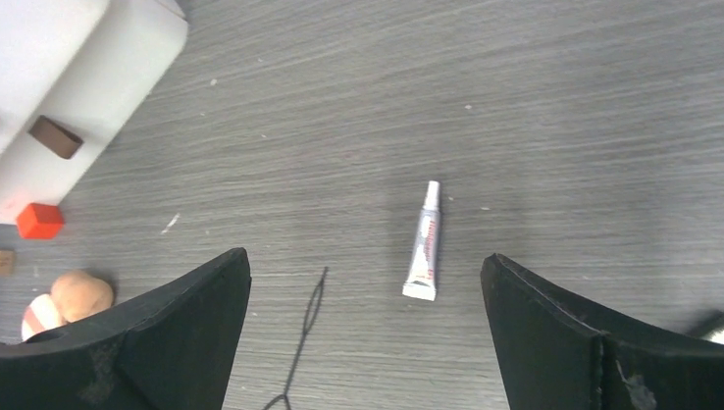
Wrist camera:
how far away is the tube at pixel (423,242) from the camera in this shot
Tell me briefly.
Roughly 0.25 meters.

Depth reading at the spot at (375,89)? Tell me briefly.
Close to 0.29 meters.

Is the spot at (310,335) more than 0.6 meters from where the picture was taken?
No.

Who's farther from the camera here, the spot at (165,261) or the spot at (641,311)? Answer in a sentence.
My answer is the spot at (165,261).

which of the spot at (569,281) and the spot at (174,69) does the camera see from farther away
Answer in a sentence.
The spot at (174,69) lies farther out.

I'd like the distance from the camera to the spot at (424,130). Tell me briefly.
0.27 meters from the camera.

